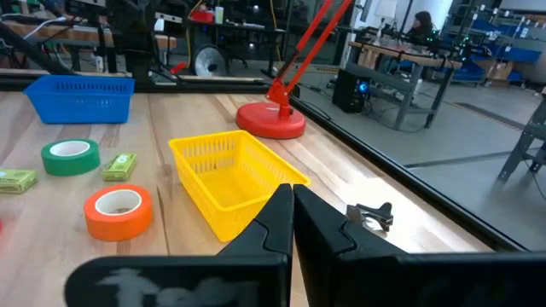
The depth of the spot at pixel 541,82 minus the depth of the spot at pixel 229,18 comes out to 91 centimeters.
The spot at pixel 510,17 is at a depth of 415 centimeters.
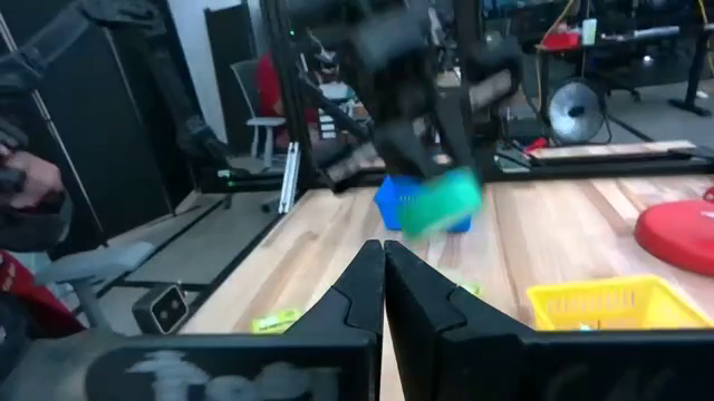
The depth of the spot at pixel 595,84 minus the depth of the spot at pixel 116,314 comes out to 112 centimeters.
The spot at pixel 132,198 is at a depth of 271 centimeters.
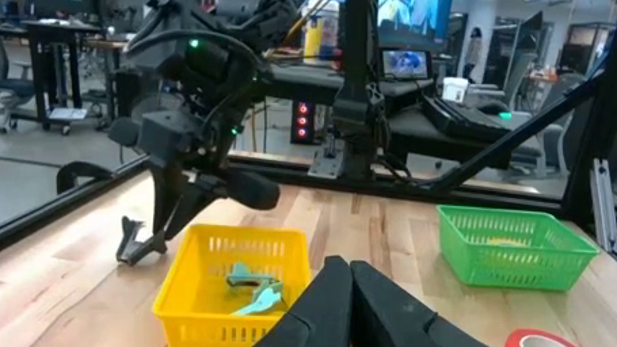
The depth of the spot at pixel 476,256 minus the depth of the spot at pixel 23,321 comes out to 11 centimeters.
The spot at pixel 252,84 is at a depth of 45 centimeters.
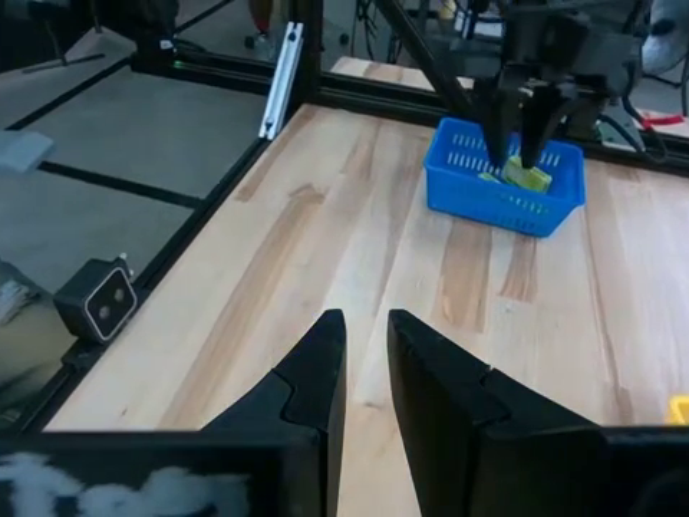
The depth of the spot at pixel 160,137 minus the depth of the spot at pixel 610,323 comes out to 168 centimeters.
The spot at pixel 9,99 is at a depth of 225 centimeters.
